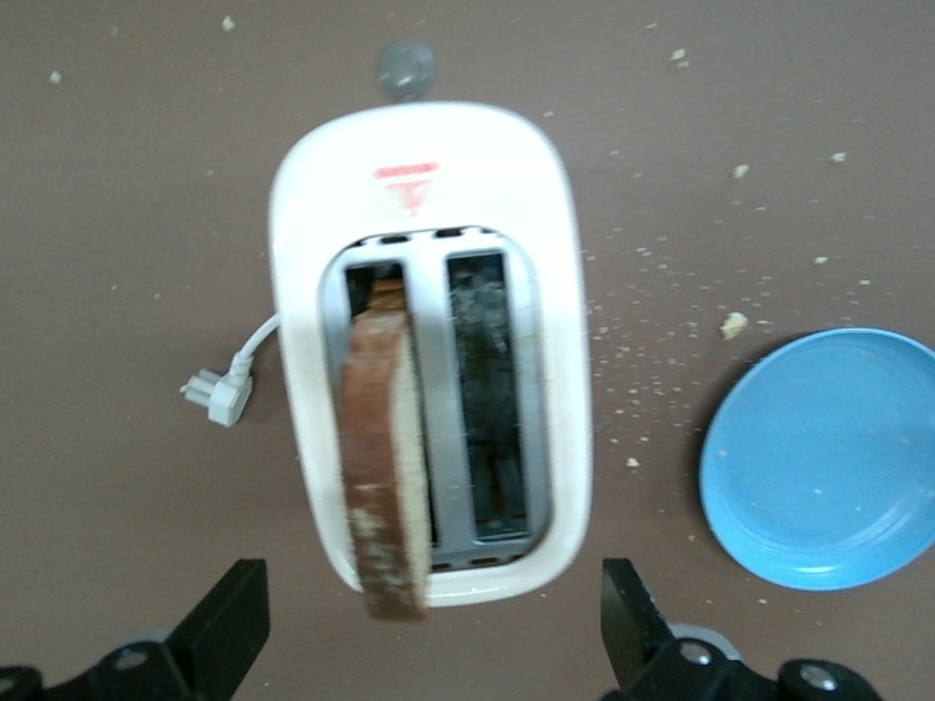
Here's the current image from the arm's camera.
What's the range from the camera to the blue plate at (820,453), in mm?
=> 418 millimeters
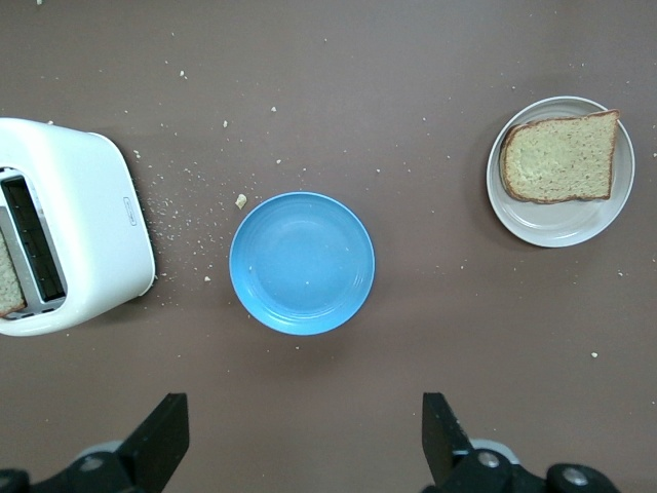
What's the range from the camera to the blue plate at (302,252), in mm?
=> 559 millimeters
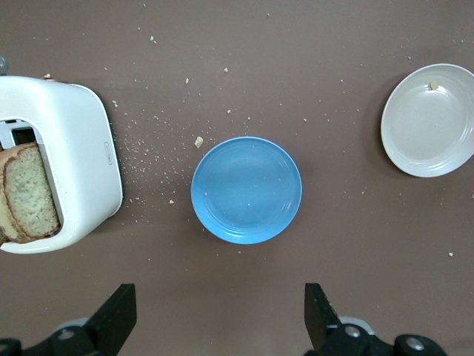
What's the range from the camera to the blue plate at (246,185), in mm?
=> 529 millimeters
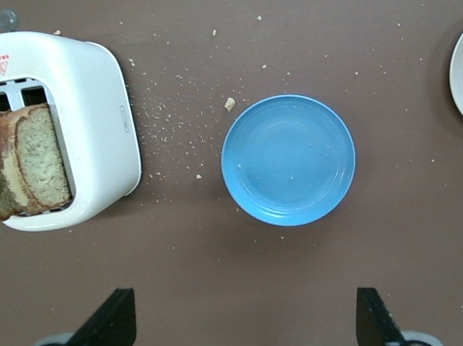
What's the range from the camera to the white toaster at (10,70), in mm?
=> 394 millimeters
